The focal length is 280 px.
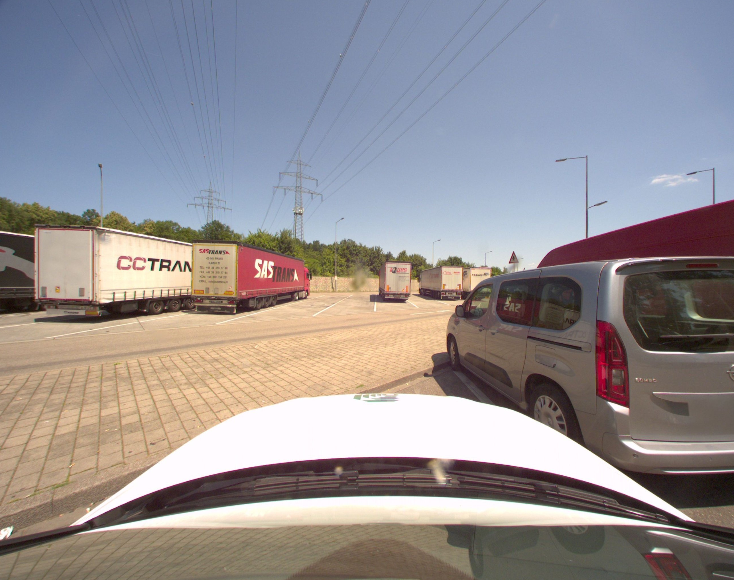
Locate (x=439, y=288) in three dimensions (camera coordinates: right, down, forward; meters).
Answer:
(8.62, -0.19, 32.85)

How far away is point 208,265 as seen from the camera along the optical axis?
50.0ft

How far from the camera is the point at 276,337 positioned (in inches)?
334

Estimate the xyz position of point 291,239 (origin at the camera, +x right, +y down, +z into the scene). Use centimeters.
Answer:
(-1237, -814, 4540)

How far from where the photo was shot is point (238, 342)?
7.78 meters

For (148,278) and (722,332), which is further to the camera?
(148,278)

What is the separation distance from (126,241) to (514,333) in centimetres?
1633

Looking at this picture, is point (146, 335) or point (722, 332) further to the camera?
point (146, 335)

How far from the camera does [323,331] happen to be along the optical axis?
982cm

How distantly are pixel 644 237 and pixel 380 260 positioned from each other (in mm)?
57343

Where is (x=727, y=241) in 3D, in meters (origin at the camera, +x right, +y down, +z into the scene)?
(4.09, -0.55, 3.05)

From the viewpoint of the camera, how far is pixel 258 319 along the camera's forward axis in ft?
45.9

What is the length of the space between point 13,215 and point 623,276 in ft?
396

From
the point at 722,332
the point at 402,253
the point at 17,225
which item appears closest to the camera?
the point at 722,332

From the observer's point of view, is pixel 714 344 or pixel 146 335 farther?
pixel 146 335

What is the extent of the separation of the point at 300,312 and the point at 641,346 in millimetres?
16662

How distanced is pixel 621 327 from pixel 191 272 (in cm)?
2000

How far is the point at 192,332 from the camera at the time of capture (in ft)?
33.2

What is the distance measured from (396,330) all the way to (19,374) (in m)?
8.06

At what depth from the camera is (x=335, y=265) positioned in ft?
174

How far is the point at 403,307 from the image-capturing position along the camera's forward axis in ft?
74.6

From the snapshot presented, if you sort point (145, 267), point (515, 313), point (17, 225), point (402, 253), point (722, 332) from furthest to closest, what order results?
point (17, 225)
point (402, 253)
point (145, 267)
point (515, 313)
point (722, 332)

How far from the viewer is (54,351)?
7.08 m
